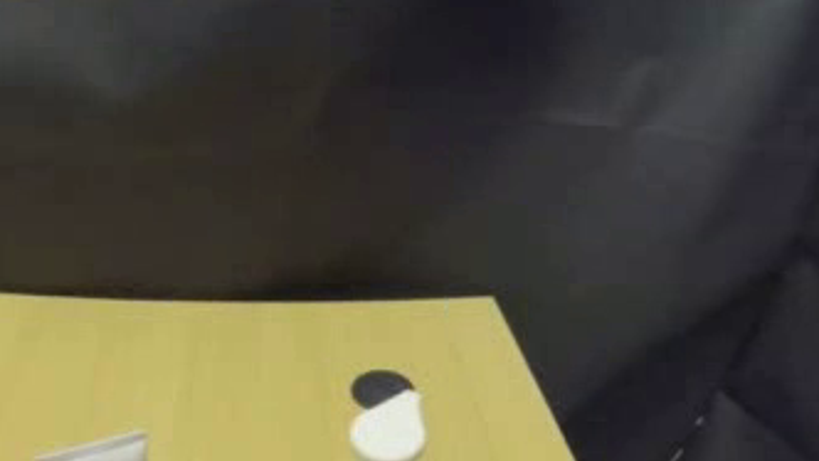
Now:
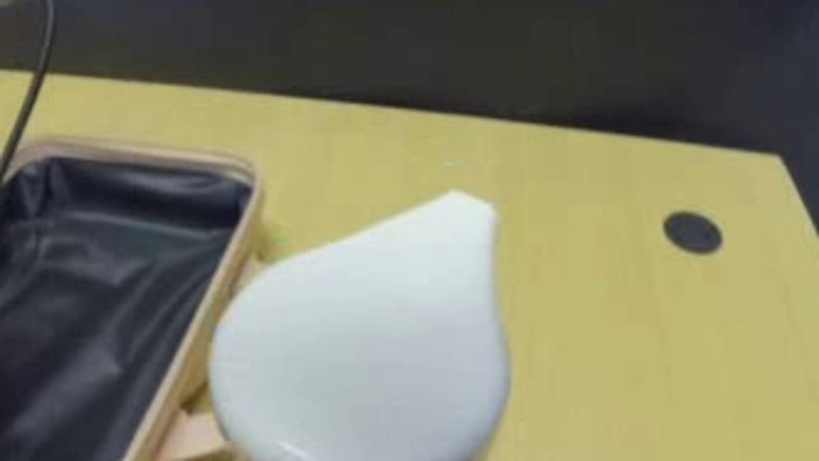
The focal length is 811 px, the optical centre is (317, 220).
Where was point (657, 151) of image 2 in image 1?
[350, 314]
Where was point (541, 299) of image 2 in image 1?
out of view
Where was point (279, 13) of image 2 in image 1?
out of view
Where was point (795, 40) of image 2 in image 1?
[484, 185]
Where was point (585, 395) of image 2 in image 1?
out of view
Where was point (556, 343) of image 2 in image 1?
out of view
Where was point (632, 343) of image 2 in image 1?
out of view
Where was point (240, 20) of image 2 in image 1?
out of view
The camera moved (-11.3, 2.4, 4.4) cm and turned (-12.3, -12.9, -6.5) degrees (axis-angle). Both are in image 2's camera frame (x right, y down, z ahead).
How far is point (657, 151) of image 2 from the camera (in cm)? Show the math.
Match in image 1: (350, 314)
Lens distortion: too large to triangulate
Depth by eye ≈ 73.3 cm
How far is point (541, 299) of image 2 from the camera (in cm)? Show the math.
Match in image 1: out of view, so can't triangulate
Depth by eye ≈ 58.4 cm
